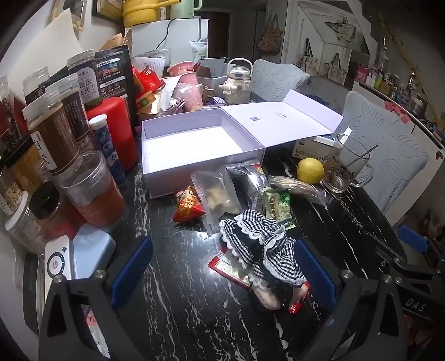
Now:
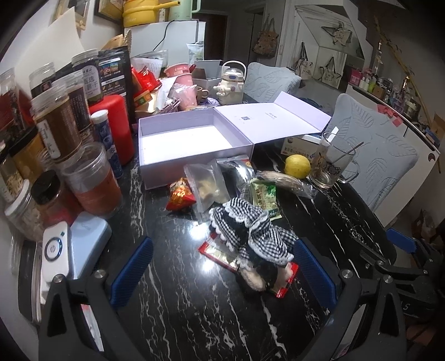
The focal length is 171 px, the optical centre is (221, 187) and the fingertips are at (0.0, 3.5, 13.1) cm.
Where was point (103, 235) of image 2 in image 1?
[106, 249]
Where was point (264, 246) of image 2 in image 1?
[280, 265]
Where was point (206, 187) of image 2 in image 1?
[215, 196]
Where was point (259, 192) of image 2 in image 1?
[273, 202]
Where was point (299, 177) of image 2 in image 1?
[312, 182]
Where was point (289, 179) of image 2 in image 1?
[303, 186]
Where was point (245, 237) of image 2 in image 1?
[259, 254]
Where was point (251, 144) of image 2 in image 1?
[262, 148]
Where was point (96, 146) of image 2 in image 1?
[96, 154]
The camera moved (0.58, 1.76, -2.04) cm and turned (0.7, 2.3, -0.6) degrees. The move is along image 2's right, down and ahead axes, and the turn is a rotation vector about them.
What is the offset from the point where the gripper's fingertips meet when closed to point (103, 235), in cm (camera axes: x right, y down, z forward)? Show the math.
Same point in image 1: (106, 249)
Lens distortion: too large to triangulate
Depth by eye ≈ 20.1 cm
Right of the camera ≈ -17.6 cm
Down from the camera ≈ 7.1 cm
Offset = (right, down, depth) - fingertips = (-17.6, 7.1, 20.1) - (0.0, 3.5, 13.1) = (-17.6, 3.6, 7.0) cm
Between the fingers? no
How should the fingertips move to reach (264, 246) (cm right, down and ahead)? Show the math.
Same point in image 1: (280, 265)
Lens distortion: too large to triangulate
Depth by eye ≈ 17.2 cm
Right of the camera ≈ 4.6 cm
Down from the camera ≈ 6.3 cm
Offset = (right, down, depth) - fingertips = (4.6, 6.3, 17.2) - (0.0, 3.5, 13.1) = (4.6, 2.8, 4.1) cm
Between the fingers? no
